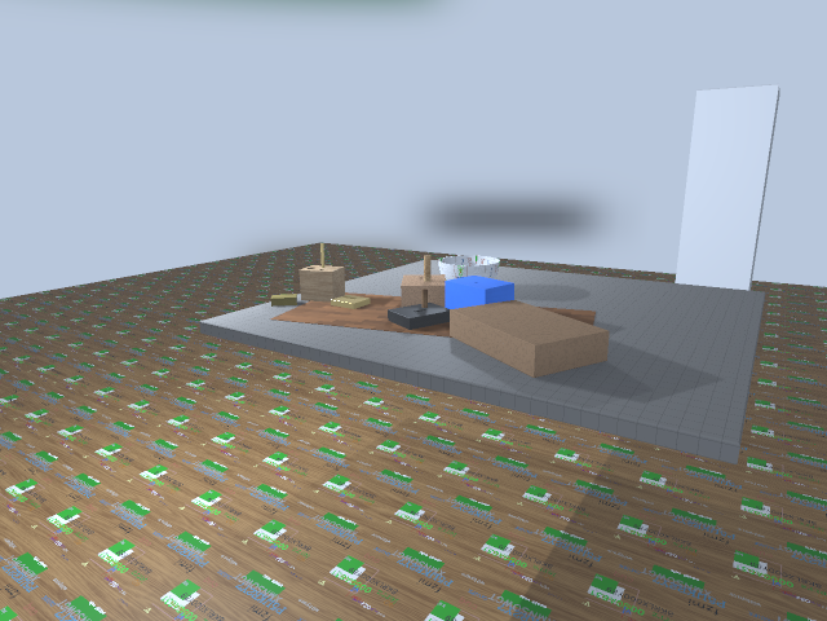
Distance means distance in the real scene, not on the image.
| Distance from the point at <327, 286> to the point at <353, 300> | 84 mm |
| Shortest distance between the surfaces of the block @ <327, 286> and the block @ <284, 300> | 10 mm |
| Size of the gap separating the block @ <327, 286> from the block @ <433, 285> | 155 mm |
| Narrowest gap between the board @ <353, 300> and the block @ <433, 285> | 79 mm |
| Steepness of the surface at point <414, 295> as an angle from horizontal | 90° |
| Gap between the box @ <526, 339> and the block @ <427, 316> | 78 mm |
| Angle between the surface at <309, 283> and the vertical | 0° |
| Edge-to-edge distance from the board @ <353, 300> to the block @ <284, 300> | 84 mm |
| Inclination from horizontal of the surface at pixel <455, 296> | 90° |
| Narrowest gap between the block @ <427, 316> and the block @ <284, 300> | 272 mm |
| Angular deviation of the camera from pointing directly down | 75° |
